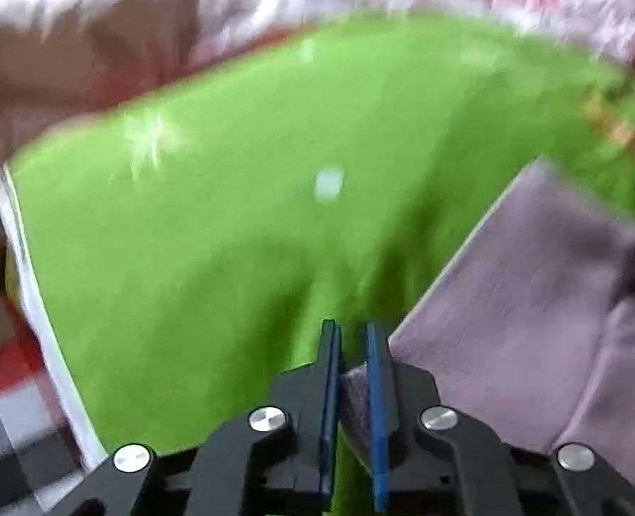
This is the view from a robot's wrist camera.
Which is at less depth: point (82, 289) or point (40, 103)?
=> point (82, 289)
camera distance: point (231, 509) less than point (616, 320)? Return a boolean.
=> true
Of the two, point (452, 339) and point (322, 464), which is closest to the camera?
=> point (322, 464)
